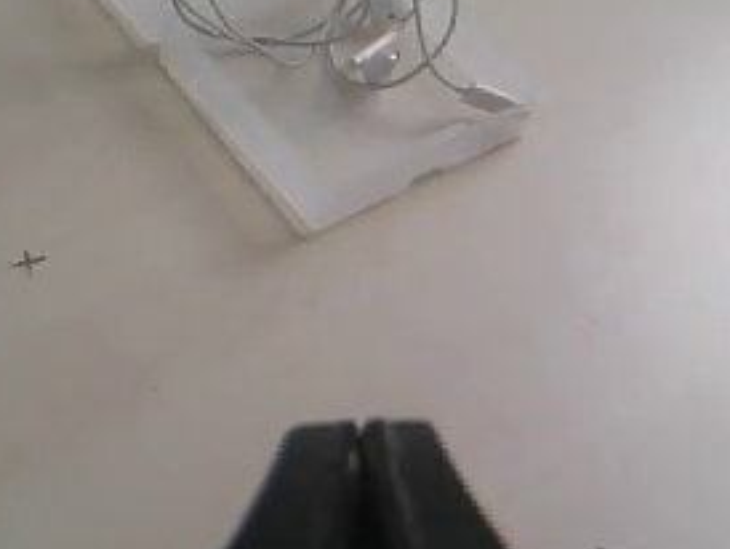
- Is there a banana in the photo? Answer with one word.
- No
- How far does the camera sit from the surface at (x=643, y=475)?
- 39 cm
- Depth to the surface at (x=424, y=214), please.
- 43 cm
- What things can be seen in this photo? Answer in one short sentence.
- A shallow white tray or case, a thin grey cord with shiny ends, a small dark cross mark and dark gripper fingers are in view.
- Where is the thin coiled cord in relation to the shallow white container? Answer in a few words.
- Inside the white container
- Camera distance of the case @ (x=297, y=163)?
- 43 cm
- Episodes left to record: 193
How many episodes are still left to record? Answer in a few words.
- 193 episodes
